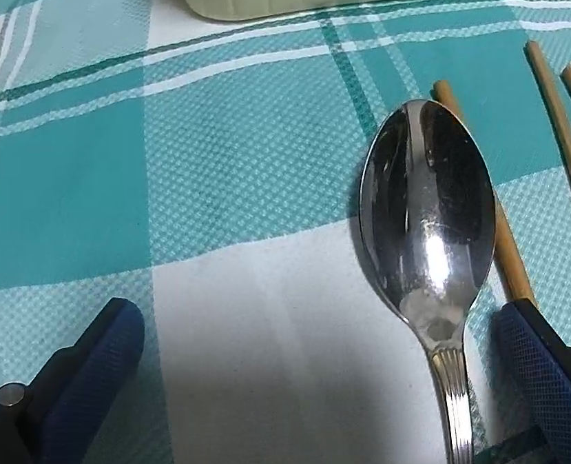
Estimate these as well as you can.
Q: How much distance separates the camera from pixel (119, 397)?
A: Pixel (119, 397) sits about 0.106 m away.
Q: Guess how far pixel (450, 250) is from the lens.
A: Roughly 0.101 m.
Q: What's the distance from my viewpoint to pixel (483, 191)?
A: The depth is 0.106 m.
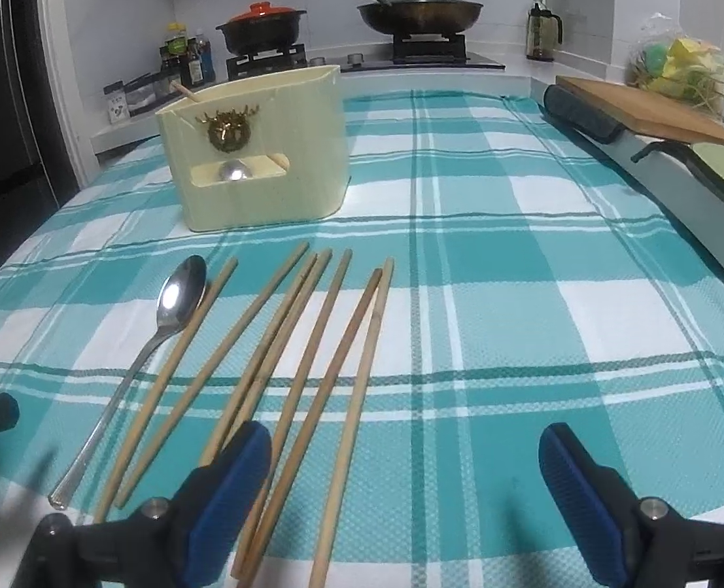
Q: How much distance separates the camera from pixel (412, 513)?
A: Pixel (412, 513) sits about 0.146 m away.
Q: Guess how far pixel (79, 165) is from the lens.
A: Roughly 0.773 m.
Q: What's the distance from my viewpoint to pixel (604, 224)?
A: The depth is 0.304 m.
